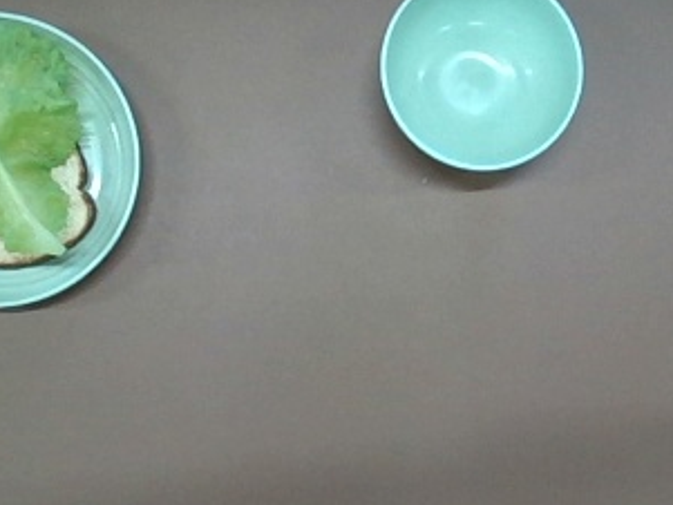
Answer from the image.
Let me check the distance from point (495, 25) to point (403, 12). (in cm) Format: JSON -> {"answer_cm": 7.0}
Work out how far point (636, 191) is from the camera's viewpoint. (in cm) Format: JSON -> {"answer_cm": 62.8}
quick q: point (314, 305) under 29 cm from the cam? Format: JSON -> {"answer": false}
